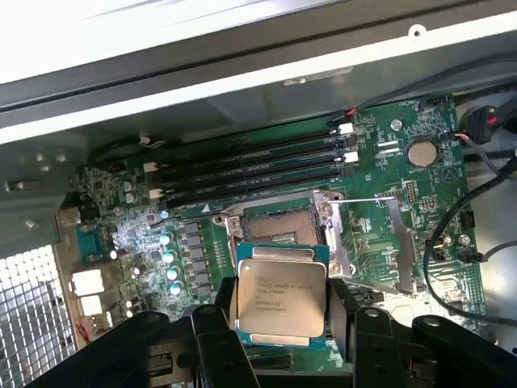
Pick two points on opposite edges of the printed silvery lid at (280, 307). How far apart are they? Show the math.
True size ≈ 3.3 cm
Endpoints: (279, 335), (283, 261)
Size in the image = √((283 − 279)² + (335 − 261)²) = 74 px
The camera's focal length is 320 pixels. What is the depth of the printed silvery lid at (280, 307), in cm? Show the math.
Depth = focal length × true size ÷ size in the image = 320 × 3.3 ÷ 74 = 14.3 cm
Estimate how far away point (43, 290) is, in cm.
28.9
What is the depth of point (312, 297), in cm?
14.0
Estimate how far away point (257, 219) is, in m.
0.251
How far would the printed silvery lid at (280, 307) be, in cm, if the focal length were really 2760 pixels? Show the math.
Depth = focal length × true size ÷ size in the image = 2760 × 3.3 ÷ 74 = 123.1 cm
